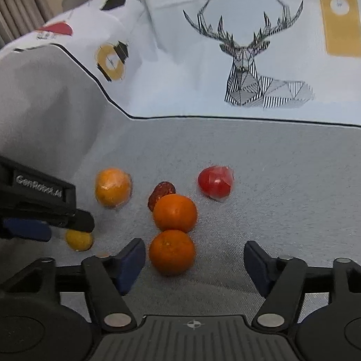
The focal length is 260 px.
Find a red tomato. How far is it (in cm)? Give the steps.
Position in the image: (216, 182)
Edges: (197, 182), (233, 182)
Apparent size = 233 - 197 = 36 px
True size: about 3.4 cm
Distance = focal length * true size / apparent size = 260 * 3.4 / 36 = 24.6 cm
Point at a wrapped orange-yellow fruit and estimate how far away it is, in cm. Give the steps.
Position in the image: (112, 186)
Edges: (113, 168), (113, 208)
Apparent size = 208 - 168 = 40 px
True size: about 4.2 cm
Distance = focal length * true size / apparent size = 260 * 4.2 / 40 = 27.3 cm
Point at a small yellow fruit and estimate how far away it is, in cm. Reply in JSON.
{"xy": [79, 239], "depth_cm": 23.1}
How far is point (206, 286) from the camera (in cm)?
19.5
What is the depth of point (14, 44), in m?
0.29
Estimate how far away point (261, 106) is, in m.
0.32
